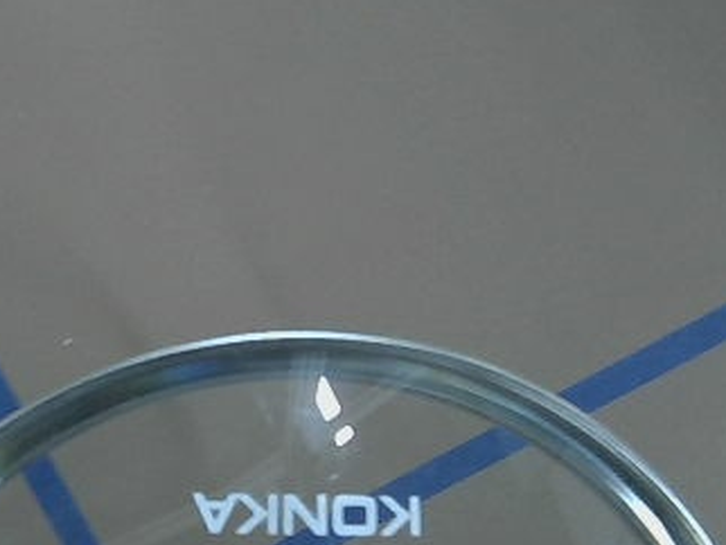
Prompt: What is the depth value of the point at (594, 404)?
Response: In this image, the depth of the point at (594, 404) is roughly 330 mm.

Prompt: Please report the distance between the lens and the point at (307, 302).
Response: The point at (307, 302) lies at roughly 320 mm from the camera.

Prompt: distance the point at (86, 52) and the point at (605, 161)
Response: The estimated distance from the point at (605, 161) to the point at (86, 52) is 160 mm.

